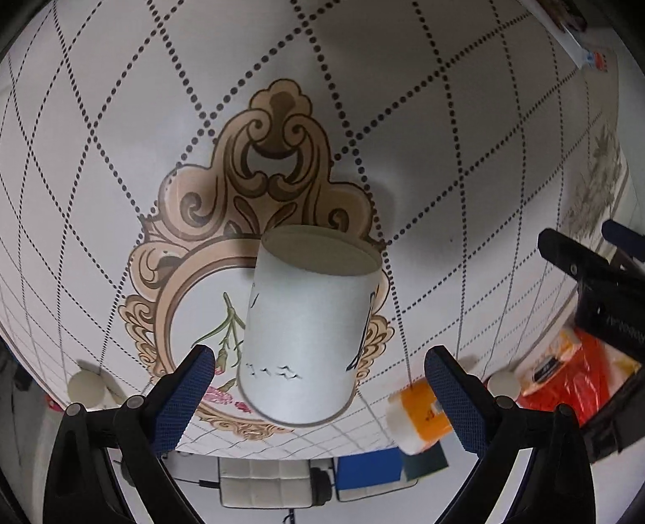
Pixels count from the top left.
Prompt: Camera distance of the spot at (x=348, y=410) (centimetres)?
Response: Maybe 28.3 centimetres.

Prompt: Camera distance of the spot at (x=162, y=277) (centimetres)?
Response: Maybe 14.0 centimetres.

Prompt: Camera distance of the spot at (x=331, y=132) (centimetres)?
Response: Maybe 11.2 centimetres.

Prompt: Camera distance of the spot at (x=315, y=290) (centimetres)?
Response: Maybe 9.2 centimetres.

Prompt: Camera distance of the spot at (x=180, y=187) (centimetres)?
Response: Maybe 11.3 centimetres.

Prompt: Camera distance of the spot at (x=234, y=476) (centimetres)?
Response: Maybe 76.0 centimetres.

